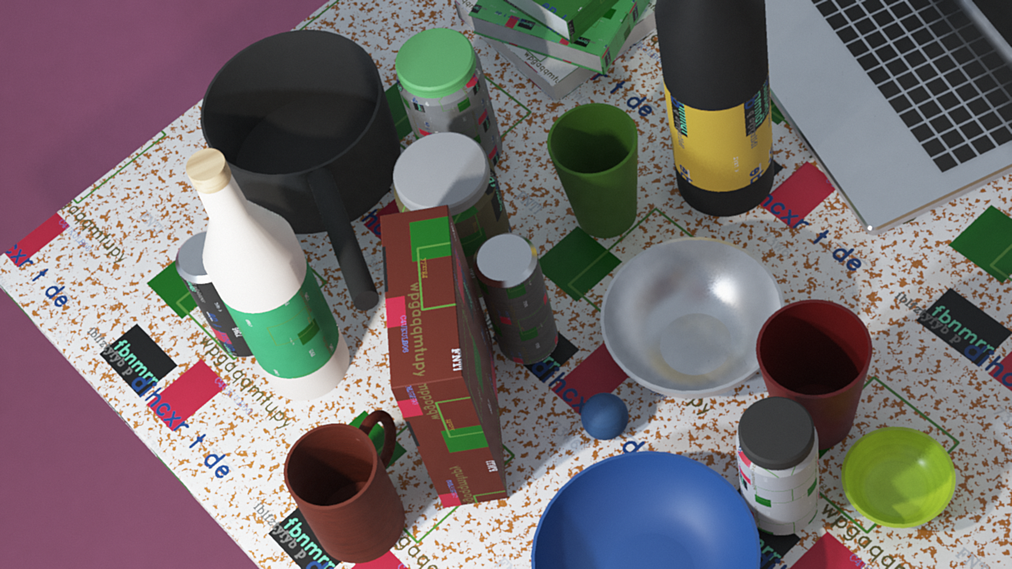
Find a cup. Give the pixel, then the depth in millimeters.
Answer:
[595, 151], 1551 millimeters

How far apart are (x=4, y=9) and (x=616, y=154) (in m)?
1.658

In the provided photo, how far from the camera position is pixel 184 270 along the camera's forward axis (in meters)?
1.455

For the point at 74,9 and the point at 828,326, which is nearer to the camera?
the point at 828,326

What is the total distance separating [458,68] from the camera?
1511mm

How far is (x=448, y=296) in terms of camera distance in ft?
4.296

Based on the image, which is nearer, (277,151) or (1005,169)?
(1005,169)

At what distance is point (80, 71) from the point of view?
277.8cm

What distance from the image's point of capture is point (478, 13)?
1.661 metres

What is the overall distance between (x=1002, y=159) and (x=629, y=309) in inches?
14.08

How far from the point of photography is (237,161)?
1677 millimetres

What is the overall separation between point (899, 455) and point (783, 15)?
0.472 m

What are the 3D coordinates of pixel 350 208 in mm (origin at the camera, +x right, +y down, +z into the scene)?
(-143, -70, 1605)

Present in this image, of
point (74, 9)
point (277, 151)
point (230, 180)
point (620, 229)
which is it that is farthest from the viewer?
point (74, 9)

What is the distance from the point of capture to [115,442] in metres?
2.397

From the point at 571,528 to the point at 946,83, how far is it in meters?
0.546

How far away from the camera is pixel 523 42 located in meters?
1.658

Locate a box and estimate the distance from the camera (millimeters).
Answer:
[442, 357], 1282 millimeters

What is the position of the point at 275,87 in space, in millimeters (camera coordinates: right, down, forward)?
(-222, -190, 1682)
